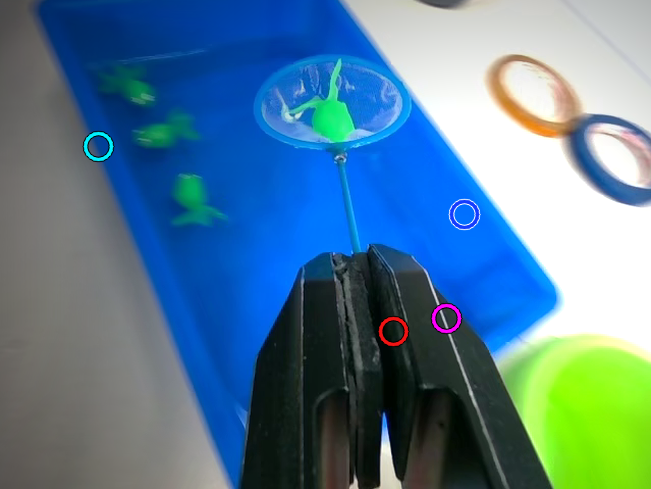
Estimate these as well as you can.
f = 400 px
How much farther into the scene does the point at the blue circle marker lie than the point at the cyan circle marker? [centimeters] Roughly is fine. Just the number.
4
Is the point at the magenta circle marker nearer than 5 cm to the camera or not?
nope
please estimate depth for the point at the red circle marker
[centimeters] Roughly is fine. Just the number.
7
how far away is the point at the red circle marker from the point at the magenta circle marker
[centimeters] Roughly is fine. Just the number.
1
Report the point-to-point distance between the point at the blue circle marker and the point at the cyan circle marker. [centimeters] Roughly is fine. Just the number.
21
